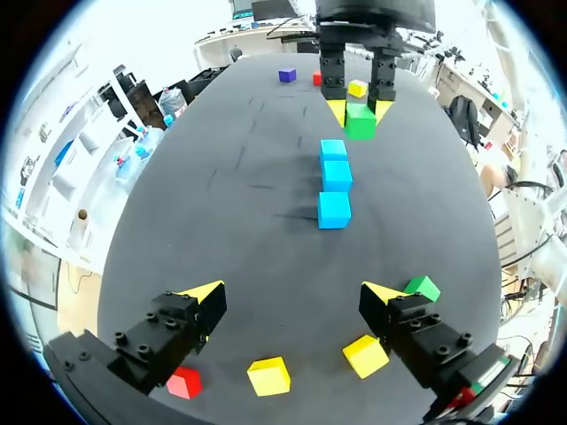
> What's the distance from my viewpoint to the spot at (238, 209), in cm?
About 22.2 centimetres.
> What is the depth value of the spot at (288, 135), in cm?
About 27.5 centimetres.
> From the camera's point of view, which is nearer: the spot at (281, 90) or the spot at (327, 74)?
The spot at (327, 74).
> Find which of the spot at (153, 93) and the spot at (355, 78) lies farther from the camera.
The spot at (153, 93).
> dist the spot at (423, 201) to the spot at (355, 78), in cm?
About 39.2 centimetres.
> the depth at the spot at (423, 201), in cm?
About 21.6 centimetres.
